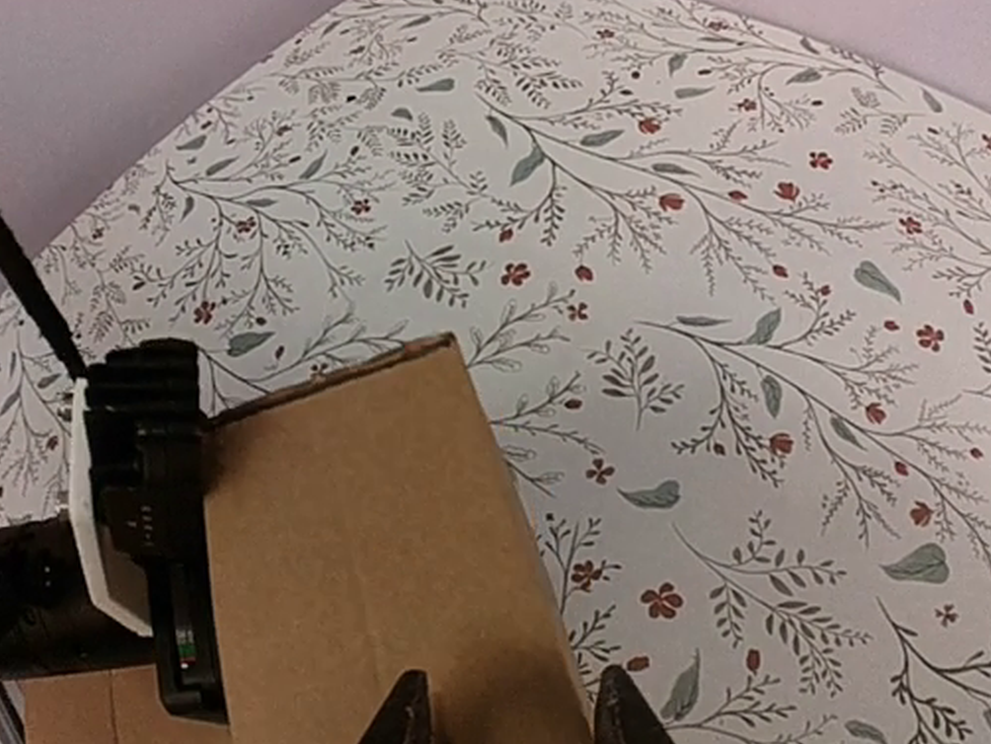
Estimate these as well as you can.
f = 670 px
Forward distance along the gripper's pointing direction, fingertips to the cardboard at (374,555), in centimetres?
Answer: Estimated 2.9 cm.
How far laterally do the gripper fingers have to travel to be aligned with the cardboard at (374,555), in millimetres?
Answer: Roughly 24 mm to the left.
